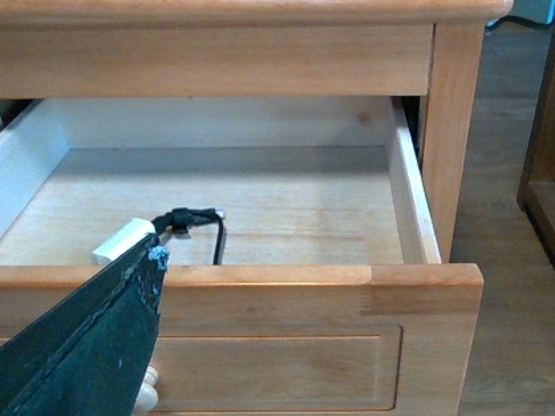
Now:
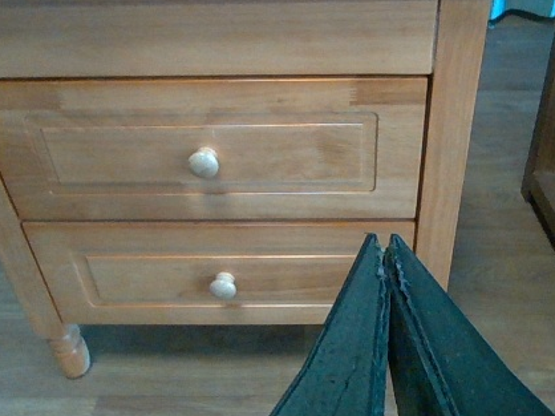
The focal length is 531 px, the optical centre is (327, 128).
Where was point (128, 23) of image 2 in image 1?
[130, 46]
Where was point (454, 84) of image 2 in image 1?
[449, 105]
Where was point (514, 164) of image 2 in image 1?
[510, 172]
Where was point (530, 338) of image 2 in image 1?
[525, 348]
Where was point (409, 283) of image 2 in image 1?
on the gripper
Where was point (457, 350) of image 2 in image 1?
on the gripper
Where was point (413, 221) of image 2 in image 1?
hidden
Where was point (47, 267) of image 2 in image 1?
hidden
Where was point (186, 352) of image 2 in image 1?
hidden
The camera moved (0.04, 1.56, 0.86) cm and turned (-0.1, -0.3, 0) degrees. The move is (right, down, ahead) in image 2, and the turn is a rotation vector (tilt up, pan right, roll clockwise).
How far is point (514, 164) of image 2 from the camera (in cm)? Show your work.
In image 1: (510, 172)
Lens distortion: small
Without the rotation = (510, 172) rotated by (0.1, 0.3, 0) degrees = (513, 171)
Disparity in y = 171 - 164 = 7 px, too small to triangulate
Estimated depth ≈ 99.9 cm
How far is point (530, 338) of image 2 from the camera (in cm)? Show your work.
In image 1: (525, 348)
Lens distortion: small
Without the rotation = (525, 348) rotated by (0.1, 0.3, 0) degrees = (528, 347)
Disparity in y = 347 - 338 = 9 px, too small to triangulate
Estimated depth ≈ 67.3 cm
